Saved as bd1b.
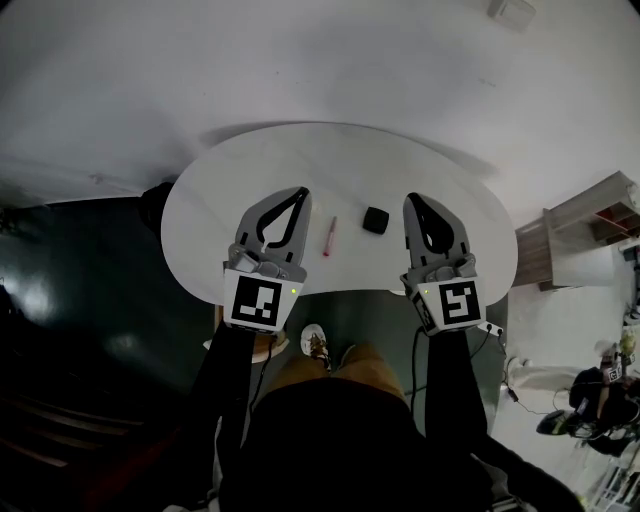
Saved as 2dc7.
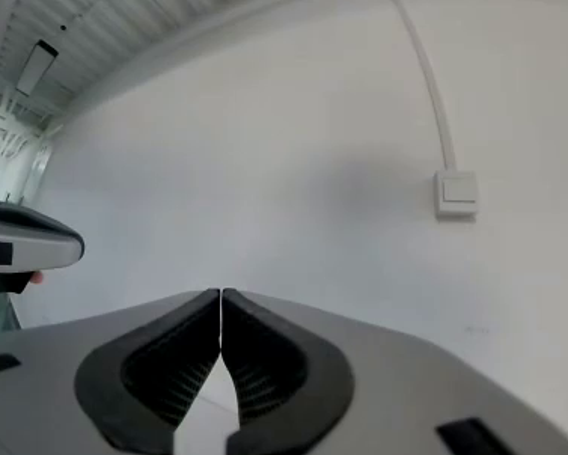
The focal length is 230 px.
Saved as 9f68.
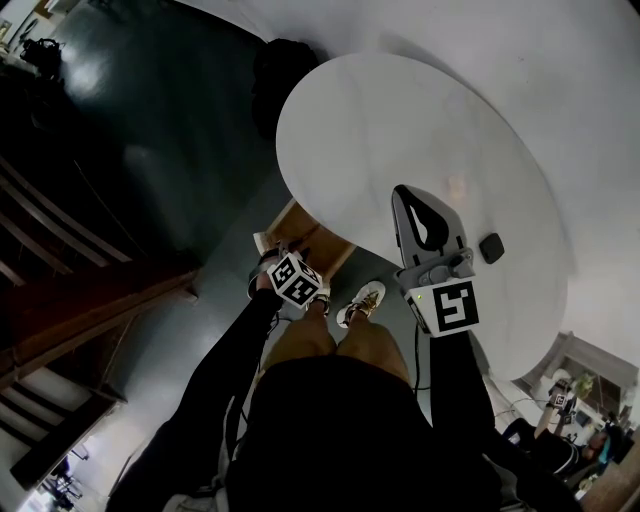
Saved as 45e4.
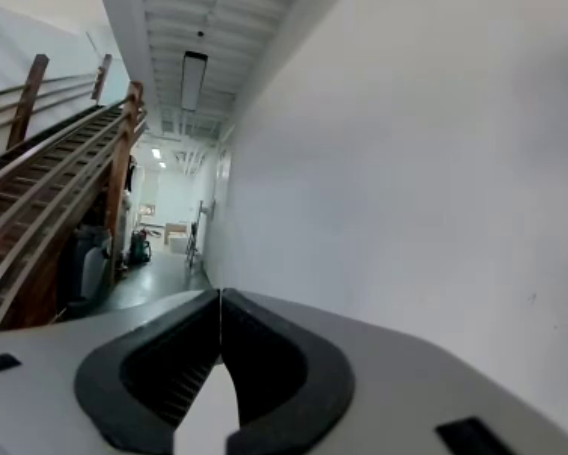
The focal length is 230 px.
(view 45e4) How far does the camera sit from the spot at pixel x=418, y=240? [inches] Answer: 22.0 inches.
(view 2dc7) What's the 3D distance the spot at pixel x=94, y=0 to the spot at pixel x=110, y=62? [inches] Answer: 27.0 inches.
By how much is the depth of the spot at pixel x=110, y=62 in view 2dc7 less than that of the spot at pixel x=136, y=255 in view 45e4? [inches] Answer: 64.3 inches.
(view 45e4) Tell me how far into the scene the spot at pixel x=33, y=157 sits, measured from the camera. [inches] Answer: 24.6 inches.
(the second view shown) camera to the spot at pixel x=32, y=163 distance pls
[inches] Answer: 74.0 inches.
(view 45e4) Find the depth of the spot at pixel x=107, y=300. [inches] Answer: 72.9 inches.
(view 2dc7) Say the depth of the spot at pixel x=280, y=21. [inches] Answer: 28.7 inches.
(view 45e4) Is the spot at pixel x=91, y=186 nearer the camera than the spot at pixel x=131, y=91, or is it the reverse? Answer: The spot at pixel x=91, y=186.
